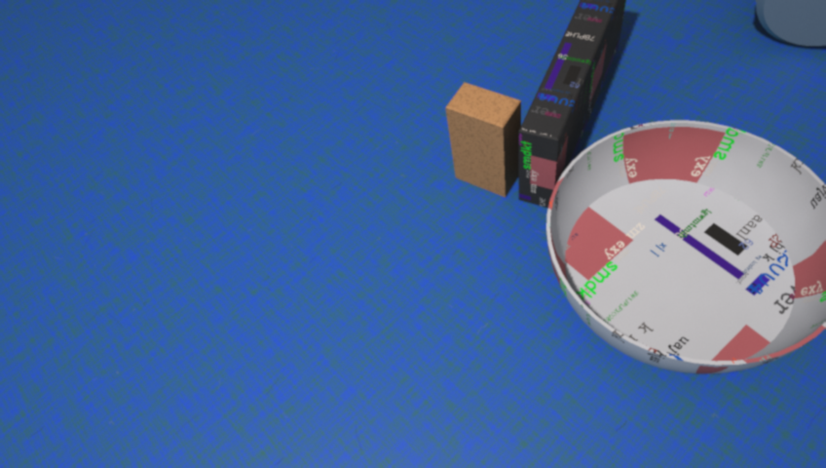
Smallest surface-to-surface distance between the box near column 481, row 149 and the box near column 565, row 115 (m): 0.005 metres
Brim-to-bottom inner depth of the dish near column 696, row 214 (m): 0.034 metres
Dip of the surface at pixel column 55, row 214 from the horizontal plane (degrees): 0°
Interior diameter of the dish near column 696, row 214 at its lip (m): 0.121 metres
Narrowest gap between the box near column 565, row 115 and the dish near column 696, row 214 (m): 0.005 metres
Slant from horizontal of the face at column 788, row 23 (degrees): 90°
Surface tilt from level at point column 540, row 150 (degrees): 90°
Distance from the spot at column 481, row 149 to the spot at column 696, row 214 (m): 0.113 metres
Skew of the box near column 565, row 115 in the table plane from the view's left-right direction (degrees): 65°
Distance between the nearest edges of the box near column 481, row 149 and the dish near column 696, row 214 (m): 0.030 metres
